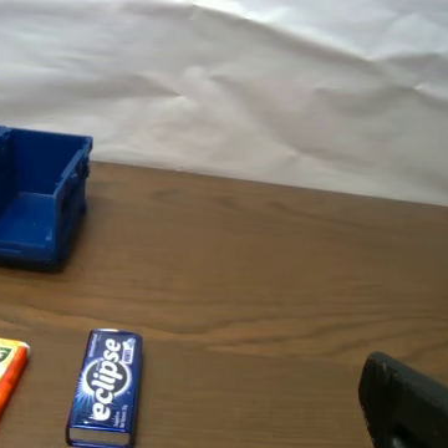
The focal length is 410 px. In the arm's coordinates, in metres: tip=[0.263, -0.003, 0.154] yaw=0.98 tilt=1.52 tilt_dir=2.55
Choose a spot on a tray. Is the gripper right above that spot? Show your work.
Tray: pixel (11, 174)
Spot straight below the gripper: below the image
Offset right in the image ≈ -0.174 m
Offset up in the image ≈ 0.356 m
Image right, in the arm's axes = (cos(yaw), sin(yaw)) = (cos(0.98), sin(0.98)) = (0.557, 0.830)
Image up, in the arm's axes = (-sin(yaw), cos(yaw)) = (-0.830, 0.557)
Move = offset right × image right + offset up × image up = -0.174 × (0.557, 0.830) + 0.356 × (-0.830, 0.557) = (-0.392, 0.054) m
New position = tip + move = (0.263, -0.003) + (-0.392, 0.054) = (-0.129, 0.051) m
Length of the move = √((-0.392)² + 0.054²) = 0.396 m
Lined up (within 0.02 m)? 0.396 ≥ 0.02, so no
